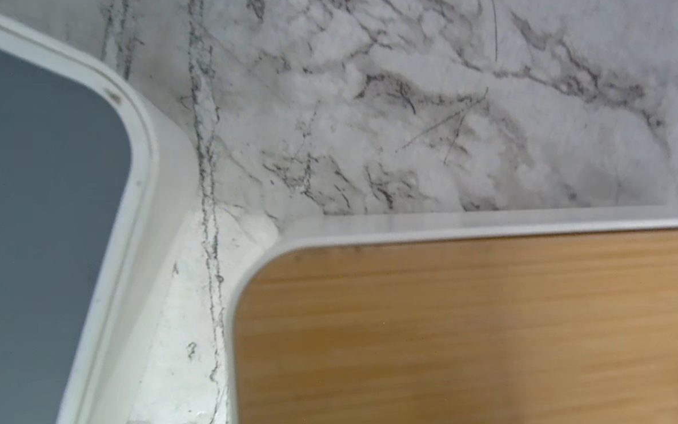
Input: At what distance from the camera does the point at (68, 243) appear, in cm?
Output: 8.9
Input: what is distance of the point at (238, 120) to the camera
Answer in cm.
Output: 15.0
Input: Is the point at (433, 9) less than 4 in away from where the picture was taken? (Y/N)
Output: N
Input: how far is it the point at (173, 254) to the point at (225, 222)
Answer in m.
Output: 0.022
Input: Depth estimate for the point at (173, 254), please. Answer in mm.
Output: 148
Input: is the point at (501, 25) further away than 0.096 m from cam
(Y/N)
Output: Y
